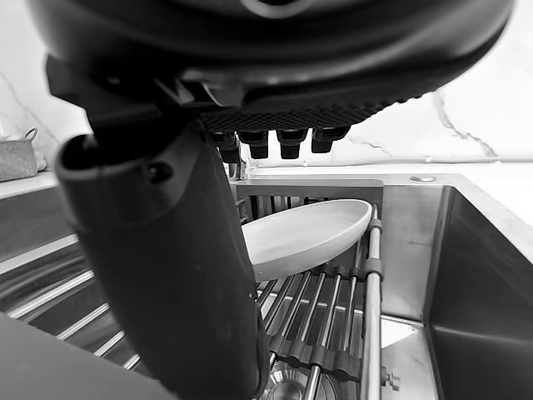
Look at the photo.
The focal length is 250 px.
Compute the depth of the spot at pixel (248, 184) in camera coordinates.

40.3 cm

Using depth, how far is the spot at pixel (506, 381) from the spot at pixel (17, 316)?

31.9 cm

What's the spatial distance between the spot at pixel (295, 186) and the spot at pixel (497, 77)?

33.8 cm

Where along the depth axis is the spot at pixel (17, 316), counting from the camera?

18.0 cm

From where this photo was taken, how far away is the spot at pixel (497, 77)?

36.5 cm

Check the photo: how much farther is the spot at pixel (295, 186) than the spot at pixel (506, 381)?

23.3 cm

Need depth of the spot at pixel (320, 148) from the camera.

14.3 cm

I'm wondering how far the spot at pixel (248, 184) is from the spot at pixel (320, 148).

26.8 cm

